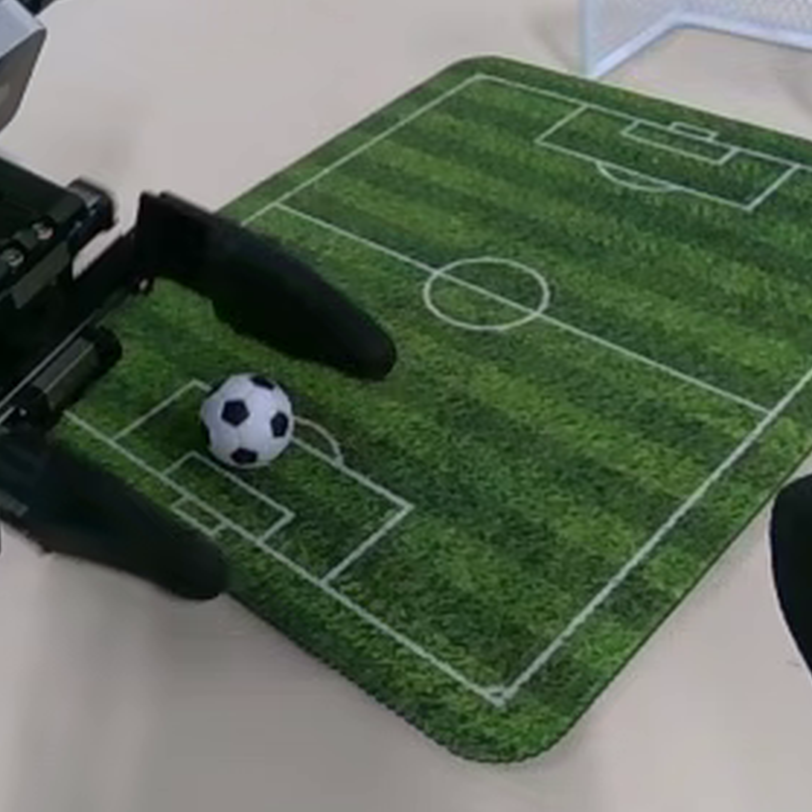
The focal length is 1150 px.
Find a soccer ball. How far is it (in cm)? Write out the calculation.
Position in the image: (251, 411)
Opposite edges: (237, 375), (259, 462)
Size in pixels = √((259 − 237)² + (462 − 375)²) = 90 px
Real size ≈ 2.2 cm
Depth = focal length × real size ÷ size in pixels = 1150 × 2.2 ÷ 90 = 28.1 cm
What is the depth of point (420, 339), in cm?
31.6
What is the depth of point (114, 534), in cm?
24.2
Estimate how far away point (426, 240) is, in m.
0.351
